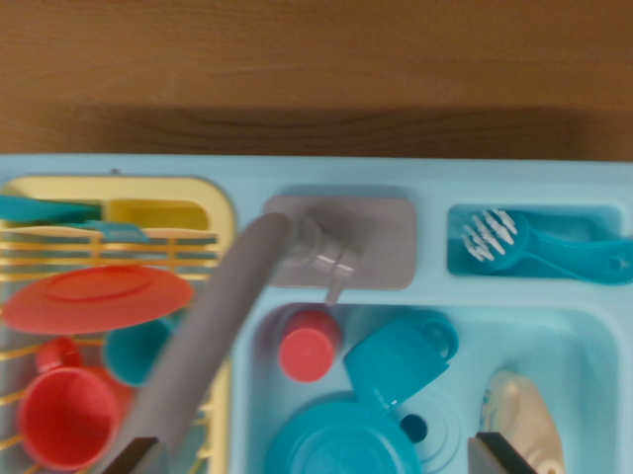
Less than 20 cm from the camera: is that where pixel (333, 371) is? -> nope
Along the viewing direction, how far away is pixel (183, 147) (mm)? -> approximately 442 mm
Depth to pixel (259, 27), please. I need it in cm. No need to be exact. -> approximately 44 cm
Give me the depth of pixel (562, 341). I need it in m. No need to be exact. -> approximately 0.38 m
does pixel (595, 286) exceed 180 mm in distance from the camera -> yep
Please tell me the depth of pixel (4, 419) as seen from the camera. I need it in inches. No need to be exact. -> approximately 14 in
